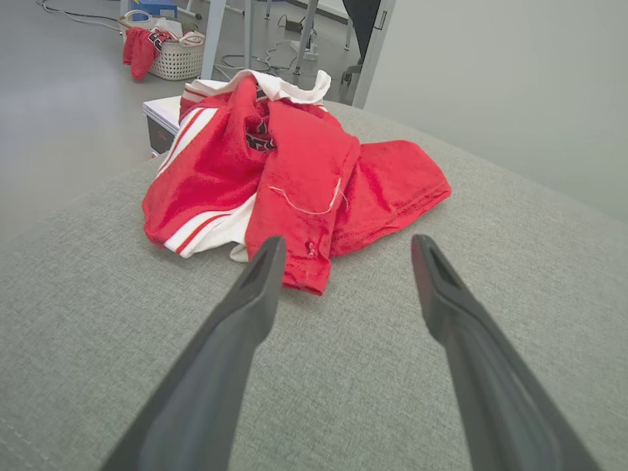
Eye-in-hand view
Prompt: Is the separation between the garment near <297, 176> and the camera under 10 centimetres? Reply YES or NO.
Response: NO

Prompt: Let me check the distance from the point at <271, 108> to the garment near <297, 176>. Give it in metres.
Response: roughly 0.086 metres

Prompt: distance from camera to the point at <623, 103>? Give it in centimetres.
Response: Close to 47.3 centimetres.

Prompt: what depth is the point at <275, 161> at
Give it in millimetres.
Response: The point at <275, 161> sits about 217 millimetres away.

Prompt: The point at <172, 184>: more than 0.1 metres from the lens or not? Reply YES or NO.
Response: YES

